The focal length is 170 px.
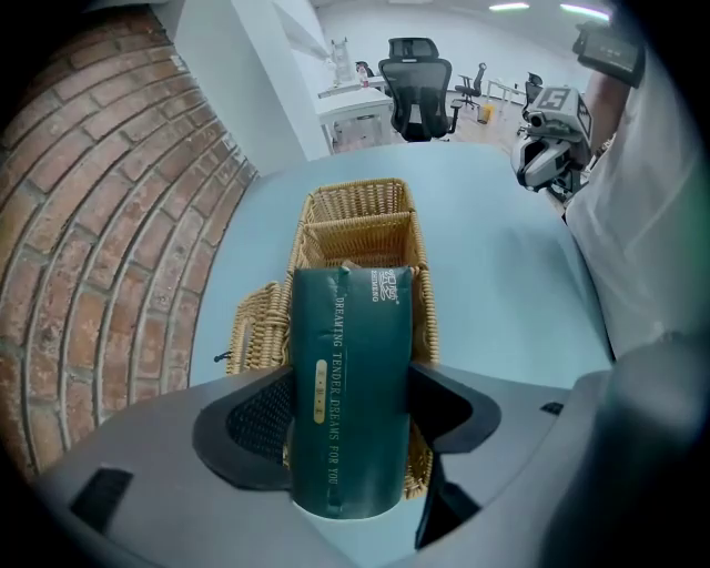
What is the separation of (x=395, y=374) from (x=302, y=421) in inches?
2.25

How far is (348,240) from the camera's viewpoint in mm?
199

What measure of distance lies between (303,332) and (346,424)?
0.056 m

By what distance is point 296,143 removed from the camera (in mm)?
432

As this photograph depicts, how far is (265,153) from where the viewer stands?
44.3 cm

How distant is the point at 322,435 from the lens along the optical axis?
72 millimetres

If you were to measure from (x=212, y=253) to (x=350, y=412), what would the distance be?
0.440 m

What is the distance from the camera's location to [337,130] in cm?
214.7

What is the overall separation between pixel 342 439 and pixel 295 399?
0.034 meters

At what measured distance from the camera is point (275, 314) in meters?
0.139

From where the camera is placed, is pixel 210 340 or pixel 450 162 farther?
pixel 450 162

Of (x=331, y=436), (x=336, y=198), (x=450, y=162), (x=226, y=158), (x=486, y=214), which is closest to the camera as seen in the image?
(x=331, y=436)

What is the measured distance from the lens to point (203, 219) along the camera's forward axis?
0.991ft

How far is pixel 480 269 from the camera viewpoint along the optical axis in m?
0.205

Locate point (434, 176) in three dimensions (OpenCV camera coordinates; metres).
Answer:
(0.176, -0.230, 0.297)

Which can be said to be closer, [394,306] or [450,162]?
[394,306]

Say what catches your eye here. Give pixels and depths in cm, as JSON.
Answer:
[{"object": "dark green packet", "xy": [348, 323], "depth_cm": 9.6}]

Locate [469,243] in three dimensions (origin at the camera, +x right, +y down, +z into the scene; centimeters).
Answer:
(18.3, -6.5, 22.4)
